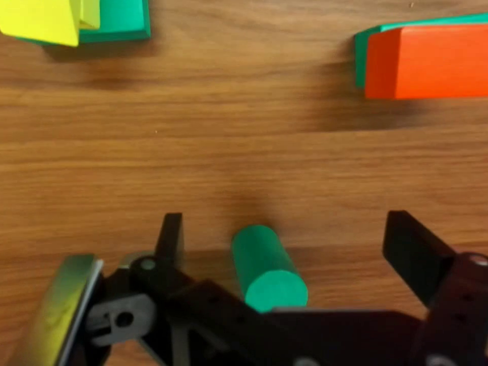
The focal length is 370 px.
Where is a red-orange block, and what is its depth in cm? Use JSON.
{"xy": [462, 61], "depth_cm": 15.1}
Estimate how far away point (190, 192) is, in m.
0.218
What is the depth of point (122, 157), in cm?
21.2
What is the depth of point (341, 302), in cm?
23.9
